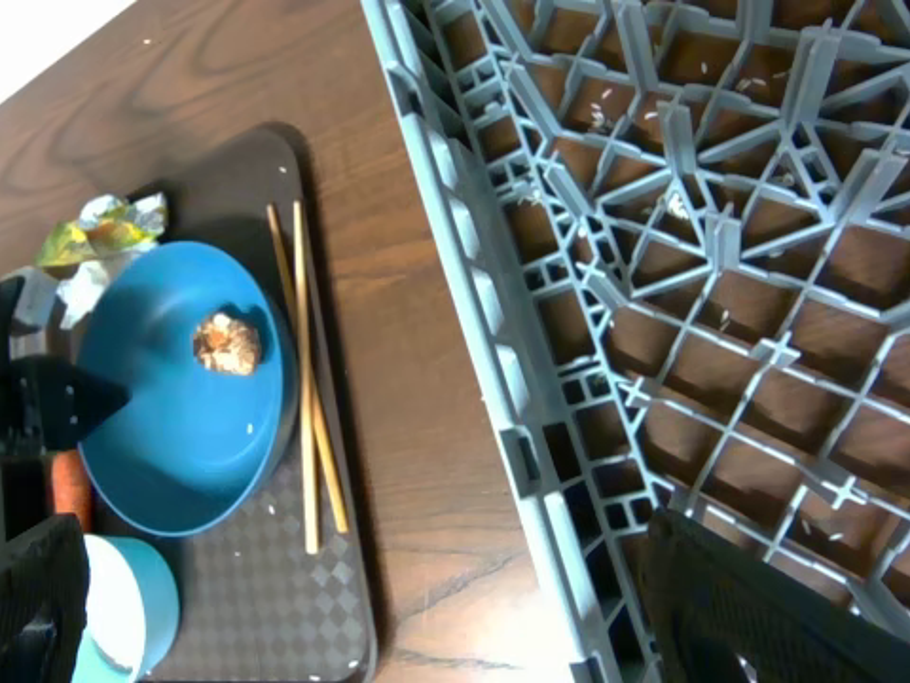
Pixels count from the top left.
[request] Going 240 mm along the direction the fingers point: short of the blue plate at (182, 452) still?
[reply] yes
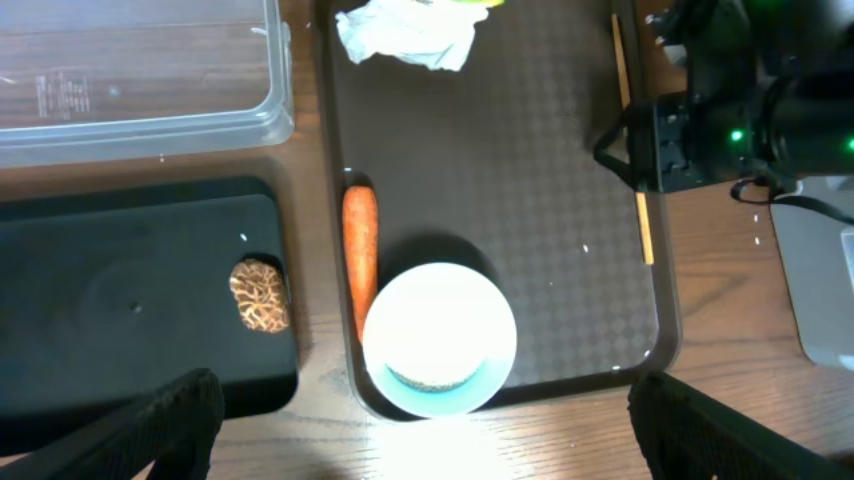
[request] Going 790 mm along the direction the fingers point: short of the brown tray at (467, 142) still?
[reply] no
